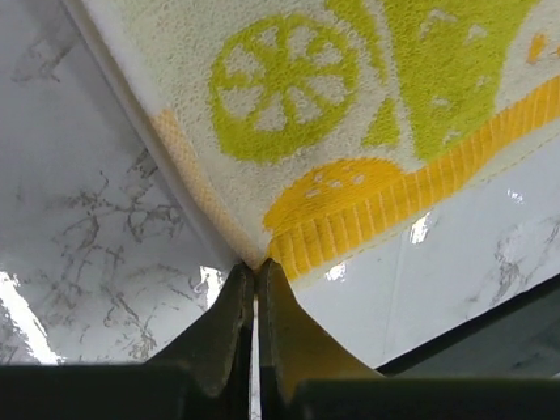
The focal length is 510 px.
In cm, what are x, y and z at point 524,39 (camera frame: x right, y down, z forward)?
(7.0, -4.9, 14.8)

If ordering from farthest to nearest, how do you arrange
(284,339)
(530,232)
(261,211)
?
1. (530,232)
2. (261,211)
3. (284,339)

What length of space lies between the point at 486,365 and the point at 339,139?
21.6cm

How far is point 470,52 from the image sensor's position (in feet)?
0.46

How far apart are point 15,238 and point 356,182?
3.53 inches

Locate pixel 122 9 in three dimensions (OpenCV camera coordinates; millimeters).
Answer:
(-30, -38, 96)

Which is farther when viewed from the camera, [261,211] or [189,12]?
[261,211]

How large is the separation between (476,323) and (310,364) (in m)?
0.21

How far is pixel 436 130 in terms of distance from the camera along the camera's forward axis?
151mm

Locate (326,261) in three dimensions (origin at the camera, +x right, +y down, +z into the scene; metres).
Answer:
(0.014, 0.016, 0.161)

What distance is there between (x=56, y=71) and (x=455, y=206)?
145mm

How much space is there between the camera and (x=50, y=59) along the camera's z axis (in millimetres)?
96

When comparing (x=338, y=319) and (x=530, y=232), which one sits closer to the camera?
(x=338, y=319)

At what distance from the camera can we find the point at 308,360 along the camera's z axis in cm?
8.1

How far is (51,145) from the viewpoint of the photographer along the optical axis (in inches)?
4.16

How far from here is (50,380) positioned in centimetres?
3.3

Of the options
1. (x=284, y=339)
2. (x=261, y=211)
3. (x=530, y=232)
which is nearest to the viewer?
(x=284, y=339)

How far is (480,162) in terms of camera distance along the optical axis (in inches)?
6.83

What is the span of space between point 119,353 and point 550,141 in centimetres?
17.1

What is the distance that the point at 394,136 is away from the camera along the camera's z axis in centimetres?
14.4

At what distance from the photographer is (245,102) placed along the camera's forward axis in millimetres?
118

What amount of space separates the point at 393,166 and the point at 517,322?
179 millimetres
